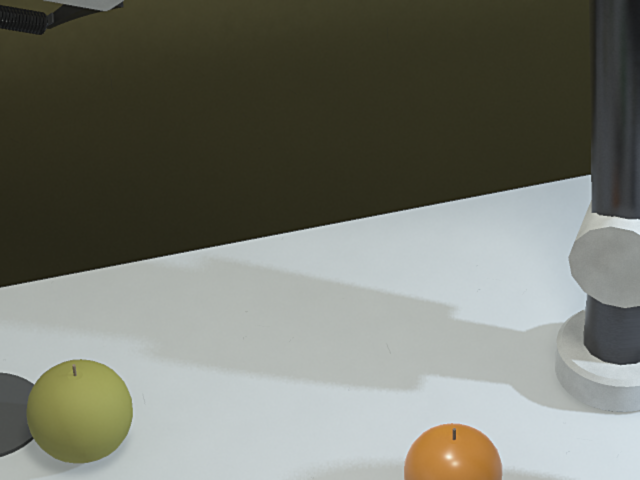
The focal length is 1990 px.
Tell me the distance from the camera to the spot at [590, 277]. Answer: 1.53 m
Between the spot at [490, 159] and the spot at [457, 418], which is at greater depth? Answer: the spot at [490, 159]
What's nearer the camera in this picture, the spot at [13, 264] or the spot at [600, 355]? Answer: the spot at [600, 355]
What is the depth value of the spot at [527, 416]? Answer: 1.59 m
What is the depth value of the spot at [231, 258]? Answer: 1.76 m
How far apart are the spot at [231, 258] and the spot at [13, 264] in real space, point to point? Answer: 0.34 m
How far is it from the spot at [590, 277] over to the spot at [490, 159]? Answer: 0.58 m
